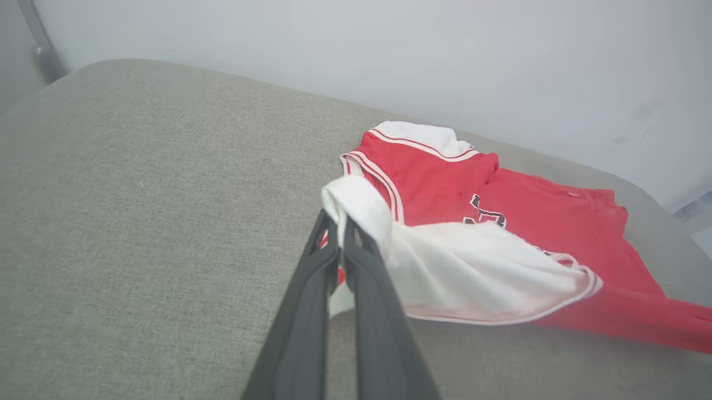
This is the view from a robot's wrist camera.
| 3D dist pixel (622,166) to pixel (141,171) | 111.0 cm. |
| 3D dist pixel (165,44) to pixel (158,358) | 63.7 cm. |
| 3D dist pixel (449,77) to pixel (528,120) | 24.7 cm. |
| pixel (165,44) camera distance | 56.4 cm. |
